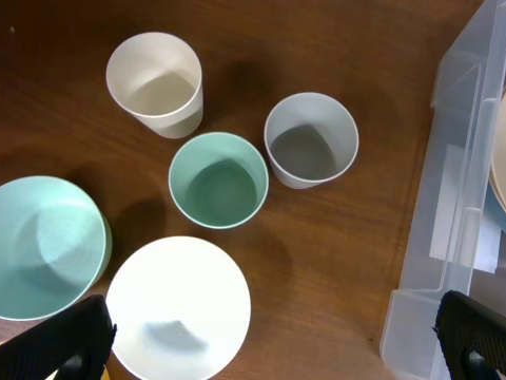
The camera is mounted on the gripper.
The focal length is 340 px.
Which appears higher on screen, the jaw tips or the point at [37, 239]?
In the image, the point at [37, 239] appears higher than the jaw tips.
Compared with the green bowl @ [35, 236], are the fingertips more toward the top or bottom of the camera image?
The fingertips are closer to the bottom edge than the green bowl @ [35, 236].
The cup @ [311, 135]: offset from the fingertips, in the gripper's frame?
The hand-frame displacement from the fingertips to the cup @ [311, 135] is 34 mm to the right, 31 mm down and 269 mm forward.
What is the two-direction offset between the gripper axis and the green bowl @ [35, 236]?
Go 235 mm to the left and 112 mm down.
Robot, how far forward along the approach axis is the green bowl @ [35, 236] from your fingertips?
Roughly 204 mm ahead of the tips.
